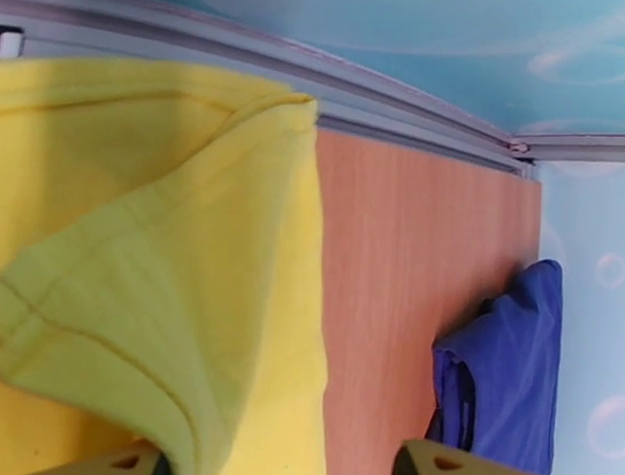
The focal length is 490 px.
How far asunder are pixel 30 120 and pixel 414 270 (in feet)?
0.907

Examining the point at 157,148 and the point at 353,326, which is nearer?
the point at 157,148

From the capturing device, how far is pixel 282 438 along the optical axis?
0.261 metres

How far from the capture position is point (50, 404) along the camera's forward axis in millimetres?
162

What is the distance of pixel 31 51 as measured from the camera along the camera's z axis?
0.166 m

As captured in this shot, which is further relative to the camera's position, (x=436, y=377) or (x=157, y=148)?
(x=436, y=377)

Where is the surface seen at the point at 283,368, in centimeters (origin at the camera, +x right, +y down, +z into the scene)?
(-1.5, 7.0, 25.3)

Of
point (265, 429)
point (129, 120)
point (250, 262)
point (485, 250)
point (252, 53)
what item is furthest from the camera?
point (485, 250)

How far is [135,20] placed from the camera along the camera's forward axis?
226 millimetres

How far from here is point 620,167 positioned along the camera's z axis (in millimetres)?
561

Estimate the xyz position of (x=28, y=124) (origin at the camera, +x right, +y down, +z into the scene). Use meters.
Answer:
(-0.102, -0.040, 0.149)

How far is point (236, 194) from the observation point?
20.8 centimetres

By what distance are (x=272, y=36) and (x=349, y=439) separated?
27.7cm

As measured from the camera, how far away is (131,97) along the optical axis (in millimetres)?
179

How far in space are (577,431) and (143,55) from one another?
2.379 feet

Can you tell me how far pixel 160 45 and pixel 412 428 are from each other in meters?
0.343

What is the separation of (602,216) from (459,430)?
393 mm

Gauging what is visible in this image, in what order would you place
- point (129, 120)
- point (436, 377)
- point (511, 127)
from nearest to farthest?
point (129, 120) → point (436, 377) → point (511, 127)

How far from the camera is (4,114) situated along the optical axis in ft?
0.461

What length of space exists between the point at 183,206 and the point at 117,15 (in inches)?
4.60

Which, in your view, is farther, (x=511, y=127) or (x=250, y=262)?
(x=511, y=127)

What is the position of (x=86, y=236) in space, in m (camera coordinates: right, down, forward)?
(-0.084, 0.000, 0.166)

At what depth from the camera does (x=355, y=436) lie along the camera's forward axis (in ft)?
1.052
